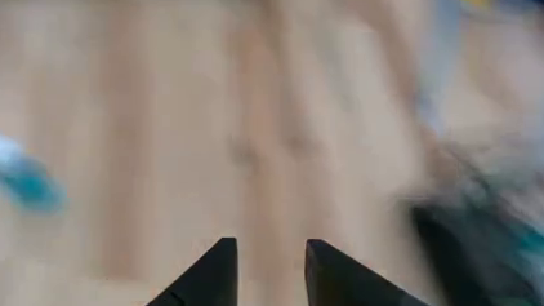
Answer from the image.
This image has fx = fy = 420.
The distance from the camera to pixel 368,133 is 436 mm.
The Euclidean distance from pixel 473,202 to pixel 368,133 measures 125 mm.
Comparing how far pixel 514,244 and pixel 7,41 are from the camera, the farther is pixel 7,41.
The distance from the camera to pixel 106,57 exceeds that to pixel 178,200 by 91 mm.
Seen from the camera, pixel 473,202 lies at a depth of 345 mm.
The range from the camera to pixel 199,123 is 425 mm.
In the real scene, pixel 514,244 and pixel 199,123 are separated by 293 mm, point to point.
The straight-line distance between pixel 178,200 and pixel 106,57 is 204 mm.
